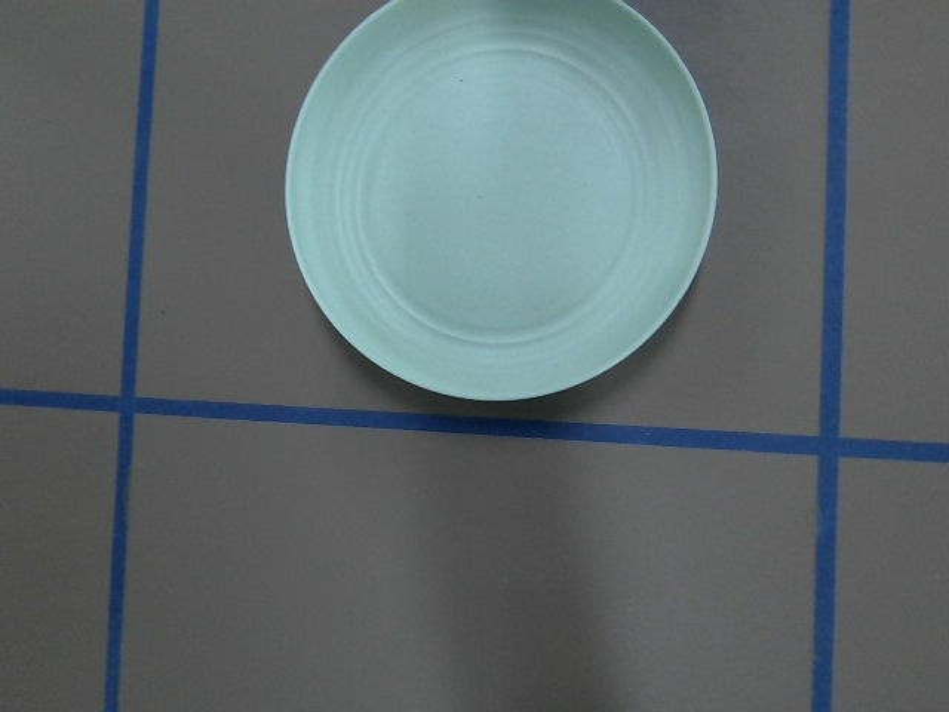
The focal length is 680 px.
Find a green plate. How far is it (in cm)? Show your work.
Position in the image: (501, 193)
Endpoints: (285, 200), (715, 200)
Size in pixels = 715 - 285 = 430 px
Real size ~ 23.0 cm
Depth = focal length * real size / size in pixels = 680 * 23.0 / 430 = 36.4 cm
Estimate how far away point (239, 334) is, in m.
0.414
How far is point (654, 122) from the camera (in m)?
0.367
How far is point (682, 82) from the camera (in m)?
0.353
